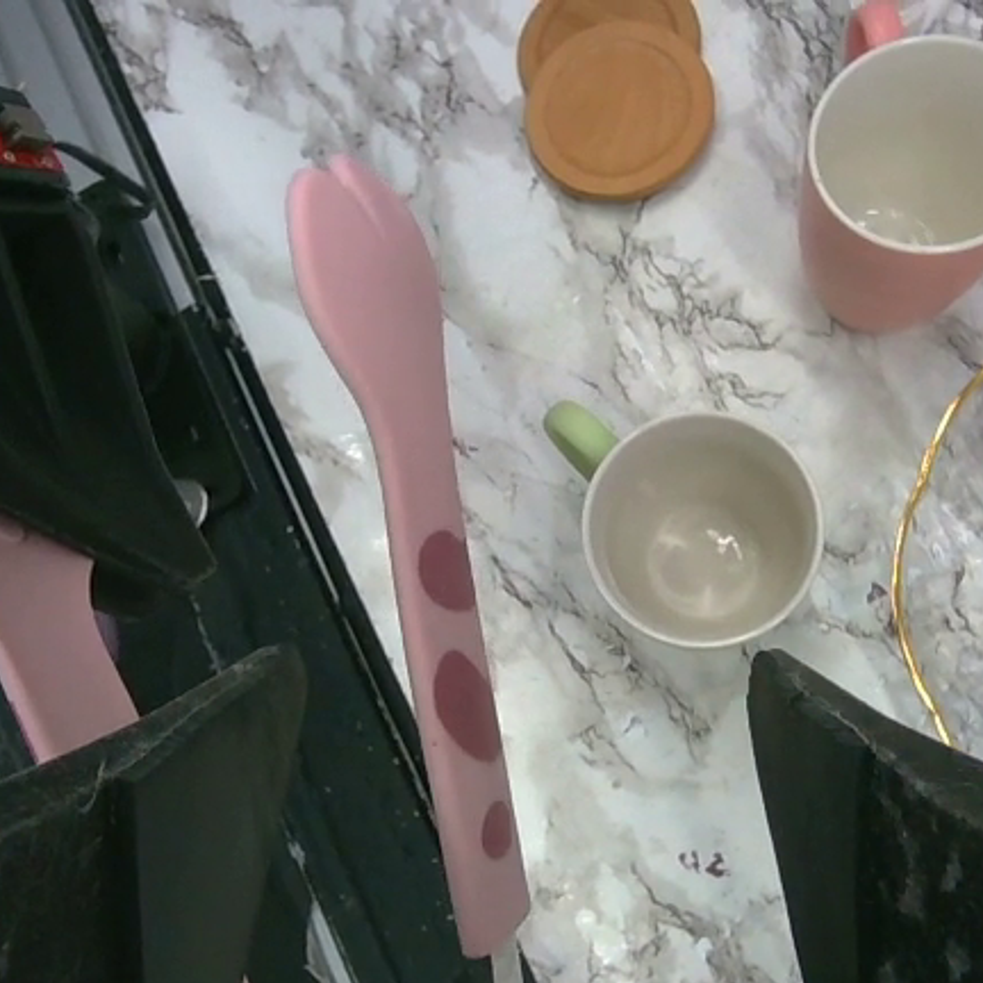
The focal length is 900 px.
Operator: If this photo were mirrored horizontally, which would appear on the left, the pale-green mug at (701, 510) or the pink mug at (936, 130)?
Robot: The pink mug.
Operator: A person faces the camera. To push the pink mug at (936, 130) toward the pale-green mug at (701, 510), which way should they slide it, their left or right?
Robot: Right.
